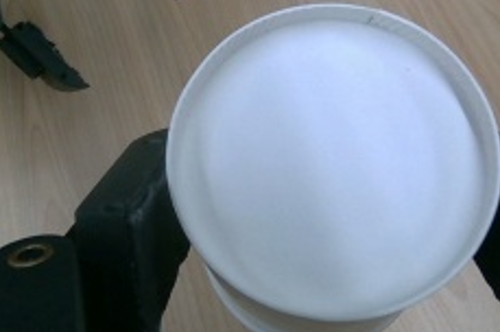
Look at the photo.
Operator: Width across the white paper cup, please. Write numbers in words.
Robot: Five centimetres.
